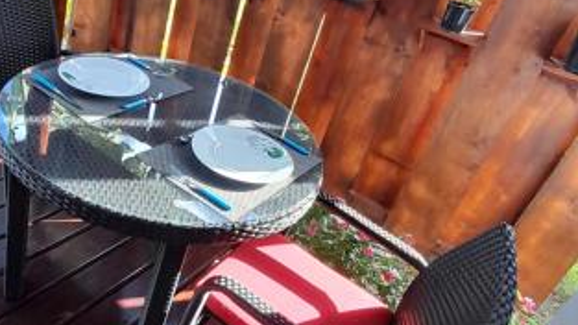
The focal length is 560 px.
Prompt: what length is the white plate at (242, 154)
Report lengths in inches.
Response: 10 in

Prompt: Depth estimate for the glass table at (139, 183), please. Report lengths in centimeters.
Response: 123 cm

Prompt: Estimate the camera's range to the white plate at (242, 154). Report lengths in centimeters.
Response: 137 cm

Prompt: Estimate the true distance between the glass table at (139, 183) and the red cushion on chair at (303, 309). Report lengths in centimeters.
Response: 53 cm

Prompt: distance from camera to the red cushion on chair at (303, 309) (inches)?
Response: 55 in

